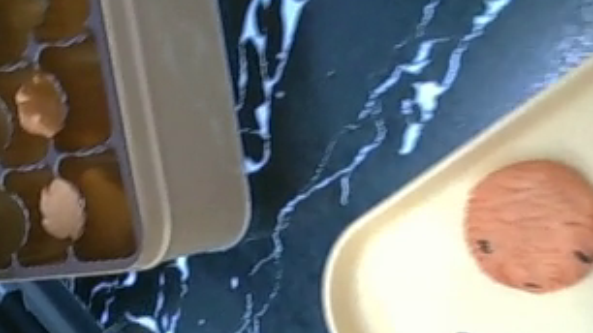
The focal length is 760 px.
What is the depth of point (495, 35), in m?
0.237
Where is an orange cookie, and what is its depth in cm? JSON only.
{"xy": [533, 217], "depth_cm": 22.9}
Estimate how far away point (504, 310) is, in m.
0.247
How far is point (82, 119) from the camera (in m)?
0.298
